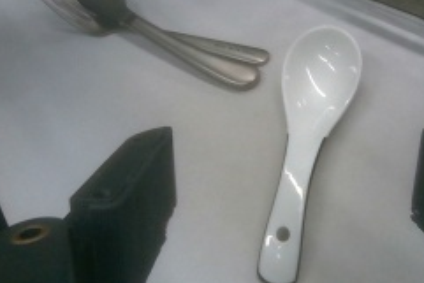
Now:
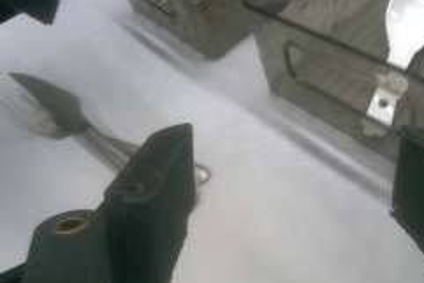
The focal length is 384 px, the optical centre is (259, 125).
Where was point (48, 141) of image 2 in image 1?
[90, 39]
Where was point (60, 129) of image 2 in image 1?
[102, 27]
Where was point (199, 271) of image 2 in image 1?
[269, 139]
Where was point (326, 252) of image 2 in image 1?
[402, 115]
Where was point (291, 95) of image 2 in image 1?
out of view
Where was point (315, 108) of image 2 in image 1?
out of view
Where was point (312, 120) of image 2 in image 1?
[372, 6]
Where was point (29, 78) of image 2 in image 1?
out of view
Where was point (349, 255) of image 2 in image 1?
out of view
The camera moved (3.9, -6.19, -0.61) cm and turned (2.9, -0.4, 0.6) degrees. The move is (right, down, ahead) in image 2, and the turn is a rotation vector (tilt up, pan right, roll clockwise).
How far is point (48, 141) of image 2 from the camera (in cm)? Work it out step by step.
In image 1: (90, 39)
Lens distortion: small
Corrected for the turn = (90, 39) rotated by (-2.9, 0.4, -0.6) degrees = (94, 61)
Disparity in y = 61 - 141 = -80 px
Pixels from centre = 61 - 125 = -64 px
Depth = (focal length · move down - pixels from centre · move ahead) / disparity = (384 · (-6.19) - (-64) · (-0.61)) / (-80) = (-2376.96 - 39.04) / (-80) = -2416 / (-80) = 30.2 cm
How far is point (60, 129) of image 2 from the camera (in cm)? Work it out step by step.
In image 1: (102, 27)
Lens distortion: small
Corrected for the turn = (102, 27) rotated by (-2.9, 0.4, -0.6) degrees = (106, 49)
Disparity in y = 49 - 129 = -80 px
Pixels from centre = 49 - 125 = -76 px
Depth = (focal length · move down - pixels from centre · move ahead) / disparity = (384 · (-6.19) - (-76) · (-0.61)) / (-80) = (-2376.96 - 46.36) / (-80) = -2423.32 / (-80) = 30.3 cm
